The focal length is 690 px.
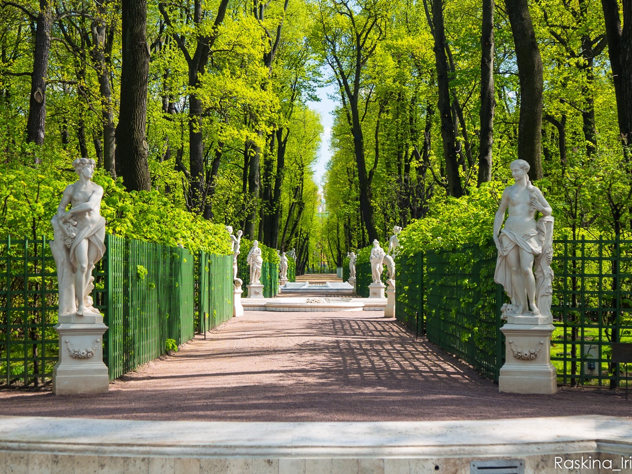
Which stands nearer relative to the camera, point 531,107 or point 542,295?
point 542,295

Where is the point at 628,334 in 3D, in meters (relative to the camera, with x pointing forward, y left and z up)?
(10.80, -4.83, -1.50)

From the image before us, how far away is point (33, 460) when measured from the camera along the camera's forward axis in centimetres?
606

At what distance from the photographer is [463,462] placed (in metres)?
5.92

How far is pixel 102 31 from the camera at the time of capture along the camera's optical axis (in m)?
23.6

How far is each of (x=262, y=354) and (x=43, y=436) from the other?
280 inches

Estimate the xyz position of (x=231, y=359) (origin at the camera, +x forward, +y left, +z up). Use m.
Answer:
(12.62, 1.54, -2.23)

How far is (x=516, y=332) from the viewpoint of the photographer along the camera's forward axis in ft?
30.8

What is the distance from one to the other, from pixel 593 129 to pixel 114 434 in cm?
2122

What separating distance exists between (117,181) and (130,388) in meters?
4.11

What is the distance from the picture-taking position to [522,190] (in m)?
9.25

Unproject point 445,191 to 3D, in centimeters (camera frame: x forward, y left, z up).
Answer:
(3894, -723, 255)

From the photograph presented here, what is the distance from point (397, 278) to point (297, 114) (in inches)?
1239

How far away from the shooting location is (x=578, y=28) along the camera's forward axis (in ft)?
83.0

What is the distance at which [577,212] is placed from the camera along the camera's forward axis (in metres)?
11.3

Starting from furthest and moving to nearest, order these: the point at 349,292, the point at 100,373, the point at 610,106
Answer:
the point at 349,292 → the point at 610,106 → the point at 100,373

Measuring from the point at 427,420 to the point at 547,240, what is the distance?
10.8 ft

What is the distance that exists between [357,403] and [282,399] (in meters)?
0.93

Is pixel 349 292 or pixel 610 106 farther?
pixel 349 292

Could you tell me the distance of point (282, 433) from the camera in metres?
6.40

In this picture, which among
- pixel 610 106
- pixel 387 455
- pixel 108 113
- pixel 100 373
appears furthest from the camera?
pixel 610 106

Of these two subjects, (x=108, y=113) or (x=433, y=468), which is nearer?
(x=433, y=468)

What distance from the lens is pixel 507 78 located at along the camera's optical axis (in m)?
28.2
